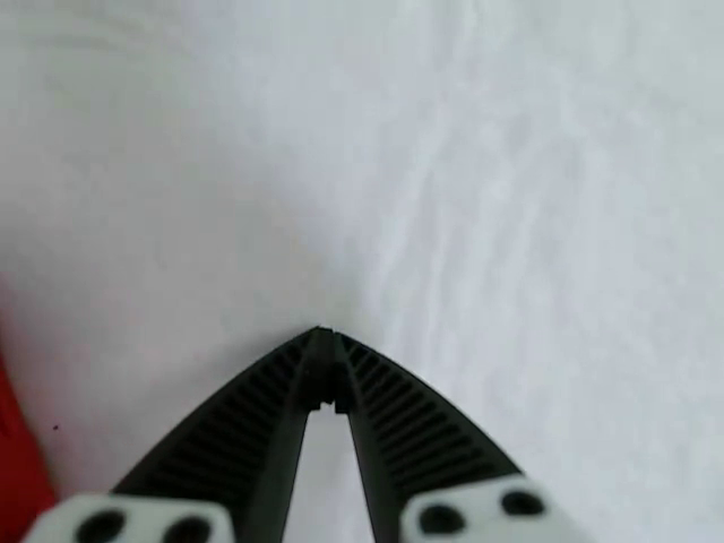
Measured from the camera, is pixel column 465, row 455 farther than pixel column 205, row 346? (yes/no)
No

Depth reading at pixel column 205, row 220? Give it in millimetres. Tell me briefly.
139 mm.

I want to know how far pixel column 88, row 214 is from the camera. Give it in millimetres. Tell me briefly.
It's about 138 mm away.

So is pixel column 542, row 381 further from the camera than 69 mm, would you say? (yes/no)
Yes

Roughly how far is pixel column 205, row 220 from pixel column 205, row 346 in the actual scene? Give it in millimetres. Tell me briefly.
Around 36 mm.

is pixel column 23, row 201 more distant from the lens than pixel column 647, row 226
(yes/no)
No

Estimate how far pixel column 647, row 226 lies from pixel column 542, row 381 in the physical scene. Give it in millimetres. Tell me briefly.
approx 58 mm

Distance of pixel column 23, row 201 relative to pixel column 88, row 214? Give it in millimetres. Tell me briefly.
Somewhere around 17 mm.

